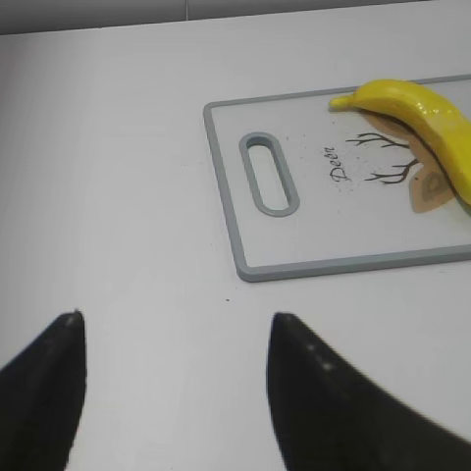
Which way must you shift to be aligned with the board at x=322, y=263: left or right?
right
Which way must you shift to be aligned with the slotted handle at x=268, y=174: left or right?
right
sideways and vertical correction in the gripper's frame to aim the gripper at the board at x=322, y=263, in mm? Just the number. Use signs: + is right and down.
(121, 95)
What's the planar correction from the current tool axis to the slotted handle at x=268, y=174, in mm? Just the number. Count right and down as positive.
(92, 46)
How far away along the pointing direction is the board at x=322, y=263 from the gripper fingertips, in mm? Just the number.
251
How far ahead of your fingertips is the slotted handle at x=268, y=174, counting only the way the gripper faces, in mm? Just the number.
345
